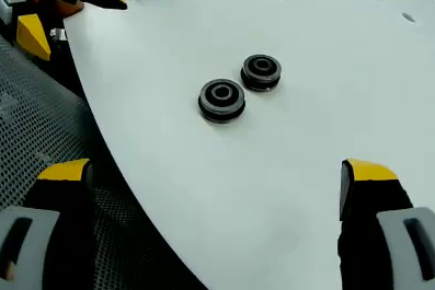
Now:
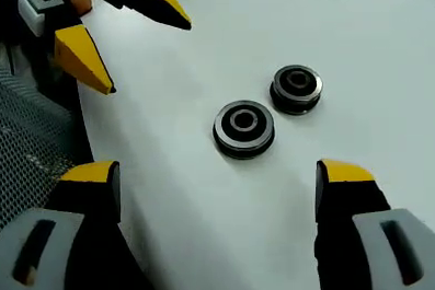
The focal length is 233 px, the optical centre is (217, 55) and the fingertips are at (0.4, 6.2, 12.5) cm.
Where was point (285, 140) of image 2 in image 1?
[254, 109]
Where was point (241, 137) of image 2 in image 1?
[220, 104]
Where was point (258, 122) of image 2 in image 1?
[232, 93]
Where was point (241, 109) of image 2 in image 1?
[220, 85]
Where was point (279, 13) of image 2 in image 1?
[247, 15]
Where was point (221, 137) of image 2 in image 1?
[205, 103]
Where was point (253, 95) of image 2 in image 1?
[228, 75]
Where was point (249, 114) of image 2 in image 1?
[226, 88]
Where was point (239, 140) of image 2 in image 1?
[219, 106]
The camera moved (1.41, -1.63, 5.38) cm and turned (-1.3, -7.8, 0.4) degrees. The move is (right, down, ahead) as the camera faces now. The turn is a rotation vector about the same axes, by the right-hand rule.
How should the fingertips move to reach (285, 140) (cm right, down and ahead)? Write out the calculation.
In image 1: (254, 109)
Lens distortion: too large to triangulate
Depth by eye ~ 16.0 cm
Right of the camera ~ 5.1 cm
Down from the camera ~ 6.4 cm
Offset = (right, down, depth) - fingertips = (5.1, 6.4, 16.0) - (0.4, 6.2, 12.5) = (4.7, 0.2, 3.5) cm
Between the fingers? no
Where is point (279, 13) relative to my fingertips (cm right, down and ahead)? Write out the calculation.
In image 1: (247, 15)
Lens distortion: small
Without the rotation = (247, 15) rotated by (1.3, 7.8, -0.4) degrees = (280, 8)
Parallax in y = 8 - 13 = -5 px, too small to triangulate
Depth by eye ~ 30.1 cm
Right of the camera ~ 8.3 cm
Down from the camera ~ -5.6 cm
Offset = (right, down, depth) - fingertips = (8.3, -5.6, 30.1) - (0.4, 6.2, 12.5) = (7.9, -11.8, 17.6) cm
Between the fingers? no
